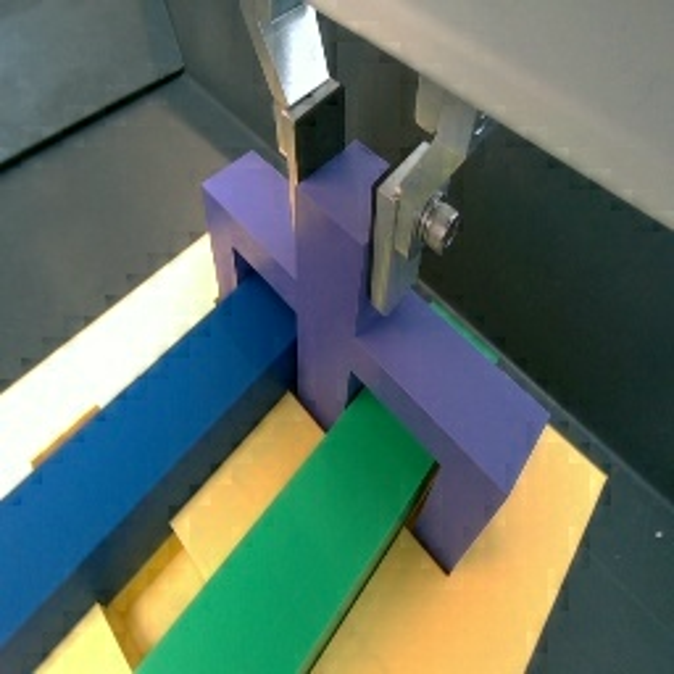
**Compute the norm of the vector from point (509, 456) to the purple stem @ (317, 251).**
Around 81 millimetres.

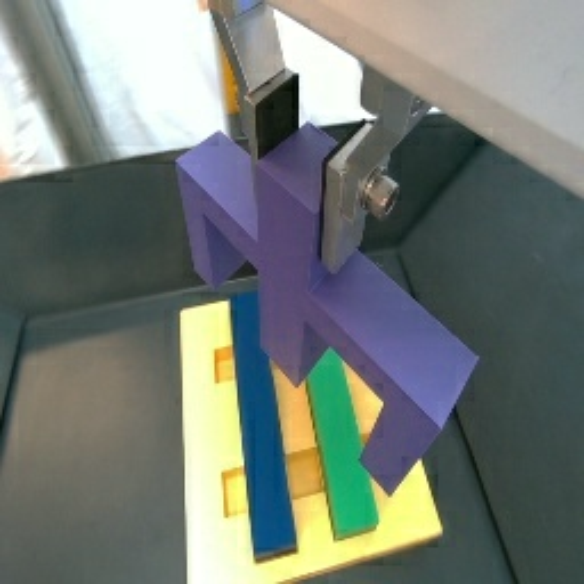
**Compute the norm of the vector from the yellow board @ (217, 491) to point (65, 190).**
Around 292 millimetres.

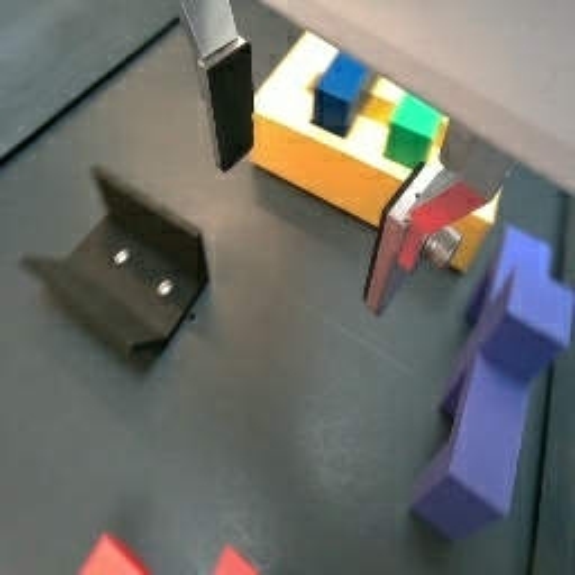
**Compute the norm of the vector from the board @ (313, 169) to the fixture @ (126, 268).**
Around 186 millimetres.

